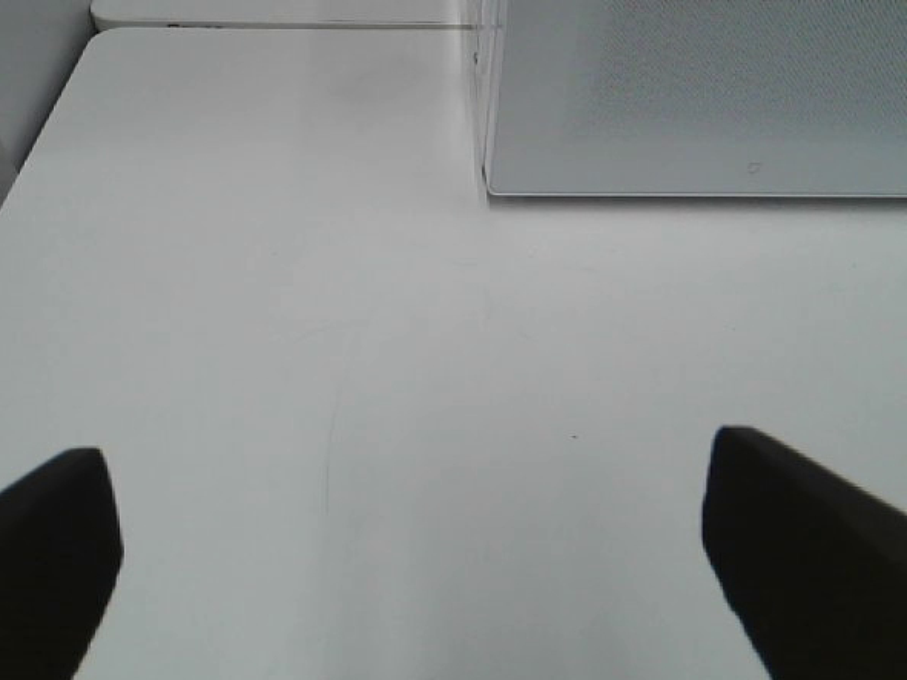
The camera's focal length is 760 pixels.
Which direction and how far sideways to align the fingertips with the microwave oven in cm? Use signs: + is left.
-21.5
What depth does the camera see the microwave oven at in cm?
47.4
vertical distance from gripper axis to the microwave oven (gripper frame) in cm? Count down as positive.
-4.1
